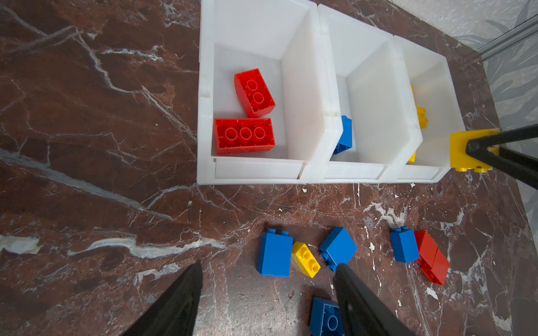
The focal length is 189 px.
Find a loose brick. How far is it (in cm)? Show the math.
Position in the image: (275, 256)
Edges: (259, 251), (291, 254)
Apparent size = sqrt((291 - 259)**2 + (254 - 251)**2) = 32 px
Real size ~ 3.4 cm
Distance = focal length * real size / apparent size = 189 * 3.4 / 32 = 20.1 cm
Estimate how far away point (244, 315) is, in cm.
18.9
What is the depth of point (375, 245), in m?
0.268
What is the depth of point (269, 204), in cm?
22.3
